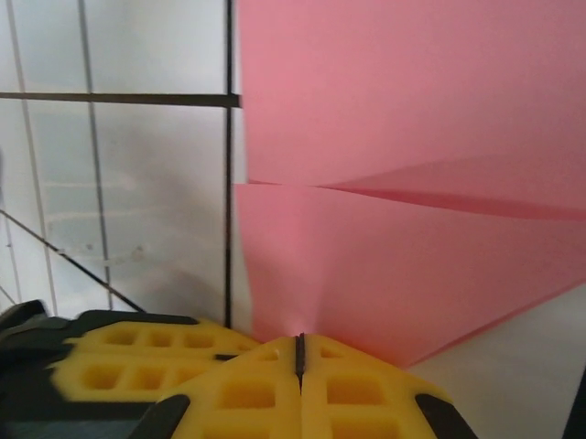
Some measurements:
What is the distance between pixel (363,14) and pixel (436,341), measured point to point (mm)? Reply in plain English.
The Euclidean distance from pixel (363,14) to pixel (436,341) measures 76 mm.

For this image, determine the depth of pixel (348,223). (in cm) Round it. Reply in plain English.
In camera coordinates, pixel (348,223) has a depth of 9 cm.

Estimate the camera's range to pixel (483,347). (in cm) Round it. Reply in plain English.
The distance from the camera to pixel (483,347) is 8 cm.

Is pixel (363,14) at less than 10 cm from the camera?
Yes

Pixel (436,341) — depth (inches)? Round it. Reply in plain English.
In camera coordinates, pixel (436,341) has a depth of 3 in.

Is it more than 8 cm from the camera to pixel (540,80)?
No

